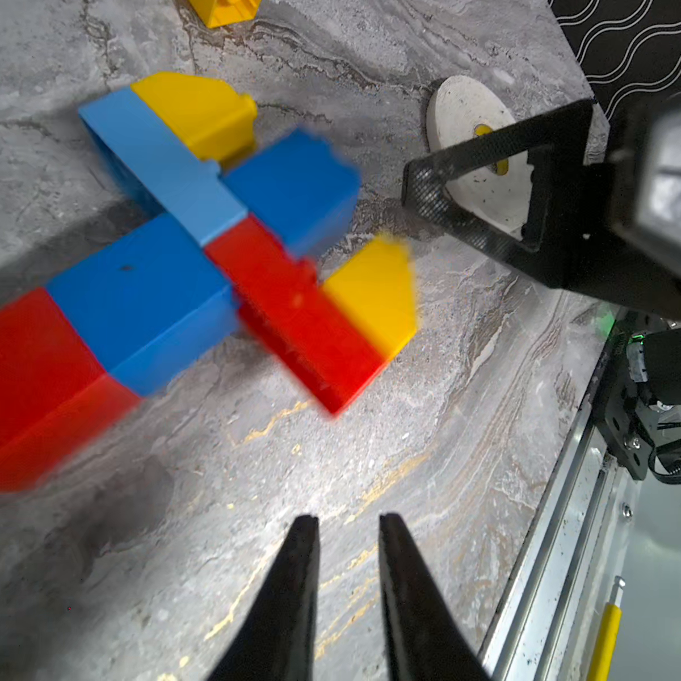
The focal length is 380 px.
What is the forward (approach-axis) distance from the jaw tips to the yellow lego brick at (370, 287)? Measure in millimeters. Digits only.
54
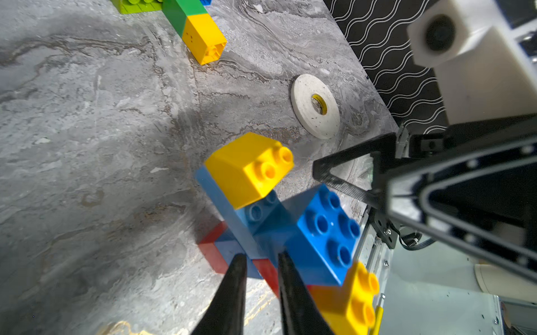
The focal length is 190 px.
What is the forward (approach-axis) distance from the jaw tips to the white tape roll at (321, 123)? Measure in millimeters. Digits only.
259
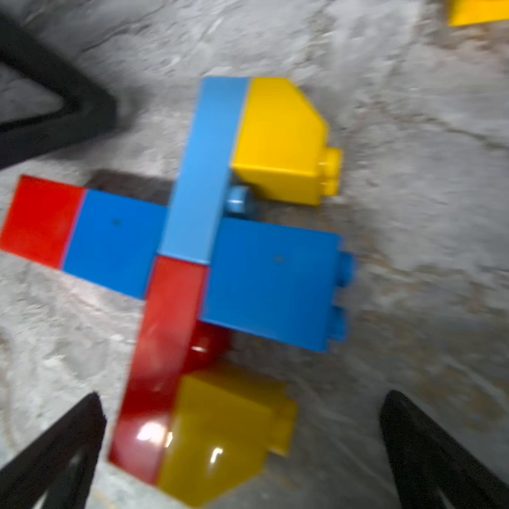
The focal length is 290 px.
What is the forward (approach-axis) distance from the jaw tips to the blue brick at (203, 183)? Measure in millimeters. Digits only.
34
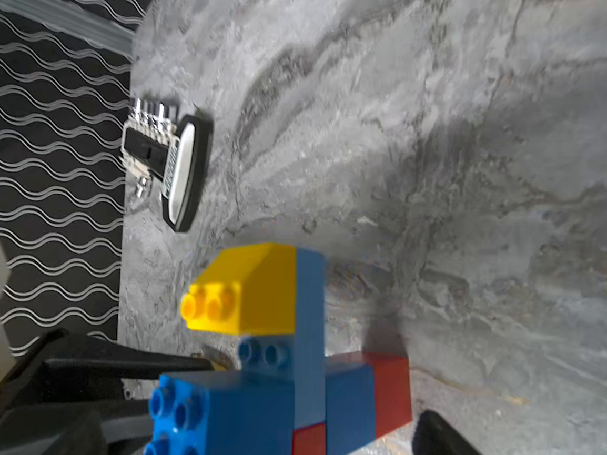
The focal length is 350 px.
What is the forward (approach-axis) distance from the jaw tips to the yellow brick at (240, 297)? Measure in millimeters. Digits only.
24
